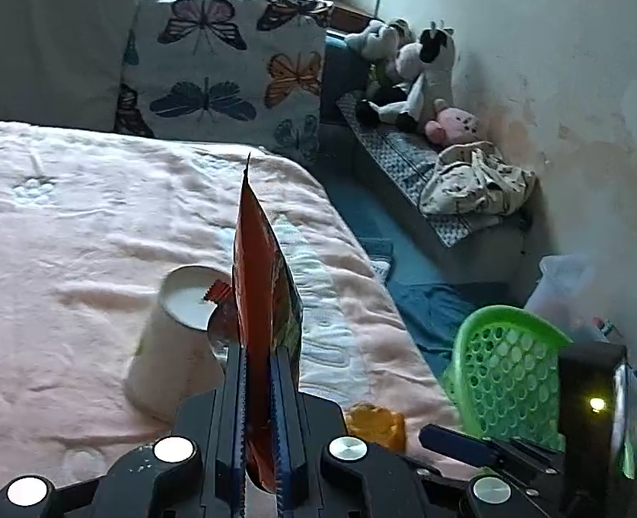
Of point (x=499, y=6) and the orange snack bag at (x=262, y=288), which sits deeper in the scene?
point (x=499, y=6)
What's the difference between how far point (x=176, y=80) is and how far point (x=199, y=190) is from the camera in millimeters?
554
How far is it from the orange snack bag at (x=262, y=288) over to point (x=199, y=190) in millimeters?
383
